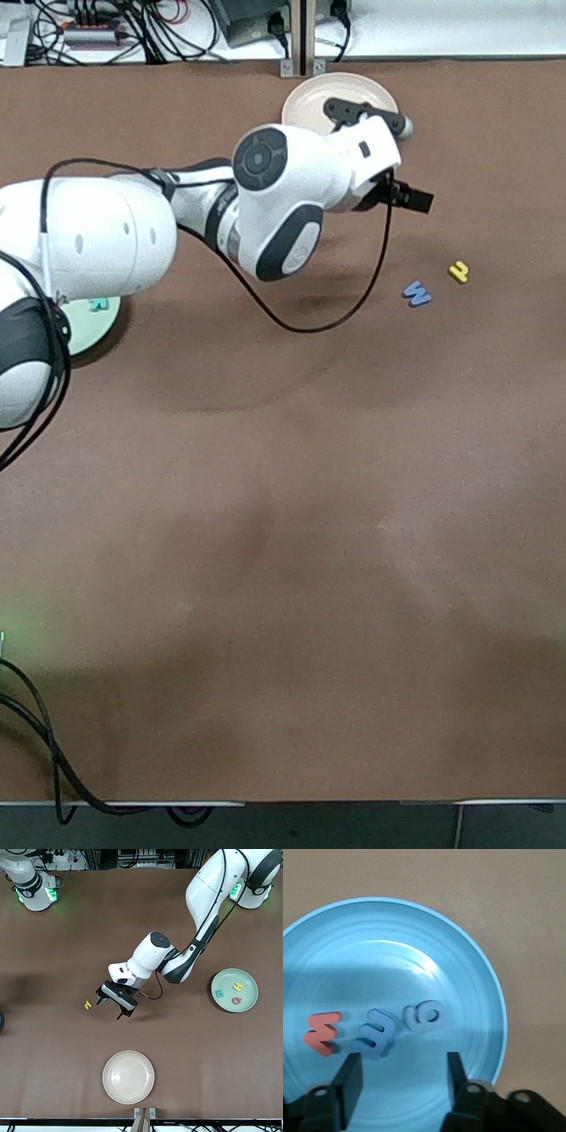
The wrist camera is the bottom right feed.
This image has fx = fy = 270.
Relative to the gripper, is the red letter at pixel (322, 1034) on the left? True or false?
True
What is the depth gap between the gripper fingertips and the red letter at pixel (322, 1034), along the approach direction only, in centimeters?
4.5 cm
